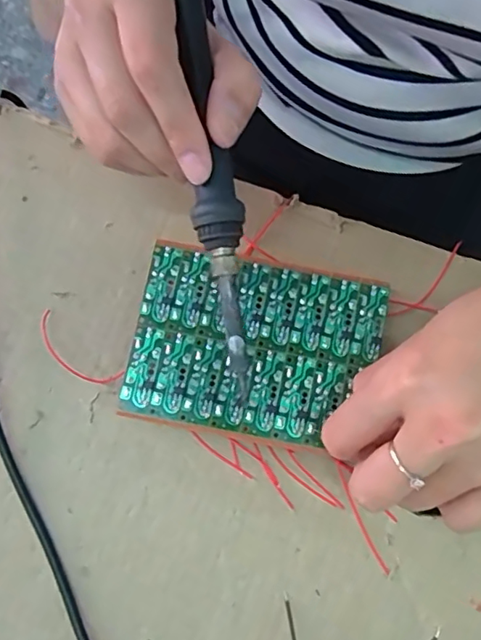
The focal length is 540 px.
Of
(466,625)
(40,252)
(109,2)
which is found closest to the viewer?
(109,2)

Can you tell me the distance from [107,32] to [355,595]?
27.9 cm

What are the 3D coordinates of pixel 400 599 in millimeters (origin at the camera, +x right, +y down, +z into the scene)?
(80, 140, 264)

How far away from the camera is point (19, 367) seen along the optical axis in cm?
28.9

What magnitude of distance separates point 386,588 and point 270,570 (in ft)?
0.193

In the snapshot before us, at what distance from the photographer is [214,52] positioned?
0.239 m

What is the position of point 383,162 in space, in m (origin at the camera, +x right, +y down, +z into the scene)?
(0.104, -0.114, 0.400)

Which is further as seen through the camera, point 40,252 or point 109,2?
point 40,252

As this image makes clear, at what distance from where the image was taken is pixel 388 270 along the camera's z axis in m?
0.308

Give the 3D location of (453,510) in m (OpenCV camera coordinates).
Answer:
(0.085, 0.077, 0.213)

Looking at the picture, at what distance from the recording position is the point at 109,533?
27.0 centimetres

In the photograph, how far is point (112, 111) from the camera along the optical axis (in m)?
0.219

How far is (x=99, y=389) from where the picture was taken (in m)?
0.287

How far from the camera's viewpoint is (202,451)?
0.919ft

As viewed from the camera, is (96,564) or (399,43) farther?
(399,43)

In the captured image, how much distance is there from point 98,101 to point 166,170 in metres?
0.038

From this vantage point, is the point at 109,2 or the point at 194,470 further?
the point at 194,470

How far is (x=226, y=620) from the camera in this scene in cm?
26.2

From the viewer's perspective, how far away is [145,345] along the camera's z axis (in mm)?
282

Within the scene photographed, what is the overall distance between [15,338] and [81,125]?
4.70 inches

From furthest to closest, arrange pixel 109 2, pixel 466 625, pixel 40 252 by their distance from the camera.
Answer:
pixel 40 252
pixel 466 625
pixel 109 2

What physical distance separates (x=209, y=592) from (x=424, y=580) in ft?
0.355

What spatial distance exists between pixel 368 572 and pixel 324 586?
23 mm
